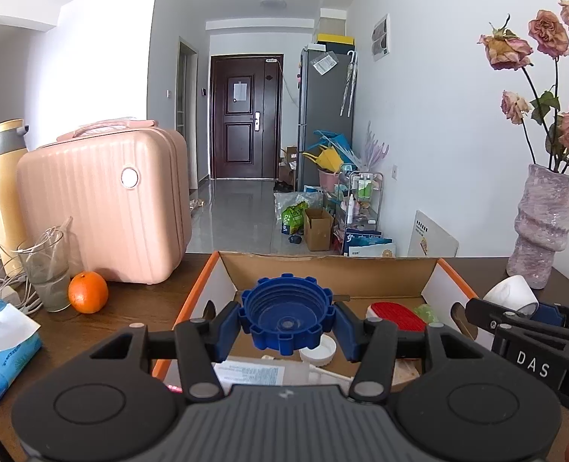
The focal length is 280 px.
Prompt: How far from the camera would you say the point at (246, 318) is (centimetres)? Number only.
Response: 13.4

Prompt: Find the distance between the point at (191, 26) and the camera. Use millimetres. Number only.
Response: 2879

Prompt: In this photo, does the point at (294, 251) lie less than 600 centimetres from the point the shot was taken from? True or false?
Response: True.

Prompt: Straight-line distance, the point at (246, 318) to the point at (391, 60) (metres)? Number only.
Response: 2.069

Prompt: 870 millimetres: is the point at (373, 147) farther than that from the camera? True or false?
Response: True.

